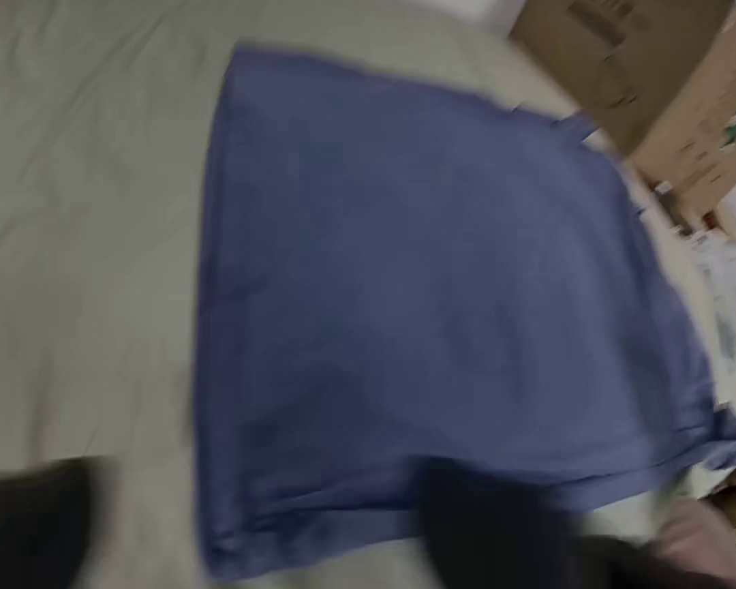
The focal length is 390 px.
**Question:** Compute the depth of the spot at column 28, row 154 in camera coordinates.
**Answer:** 0.192 m

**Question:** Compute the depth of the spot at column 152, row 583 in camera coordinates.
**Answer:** 0.118 m

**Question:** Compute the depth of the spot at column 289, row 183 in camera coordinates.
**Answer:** 0.250 m

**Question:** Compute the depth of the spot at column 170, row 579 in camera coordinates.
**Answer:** 0.122 m

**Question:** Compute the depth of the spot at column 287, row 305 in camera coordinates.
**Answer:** 0.212 m

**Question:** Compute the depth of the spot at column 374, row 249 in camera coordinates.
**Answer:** 0.244 m

